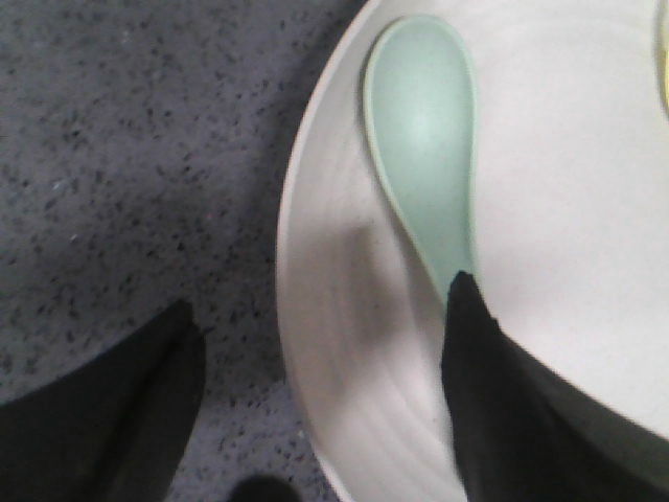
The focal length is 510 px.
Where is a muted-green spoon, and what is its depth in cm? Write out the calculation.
Position in the image: (419, 83)
Edges: (374, 161), (473, 161)
Size in the image = 473 - 374 = 99 px
Physical size: about 3.3 cm
Depth = focal length * physical size / size in the image = 510 * 3.3 / 99 = 17.0 cm
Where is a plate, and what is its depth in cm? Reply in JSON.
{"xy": [570, 214], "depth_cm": 19.0}
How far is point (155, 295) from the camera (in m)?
0.162
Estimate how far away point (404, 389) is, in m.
0.173
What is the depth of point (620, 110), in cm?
19.3
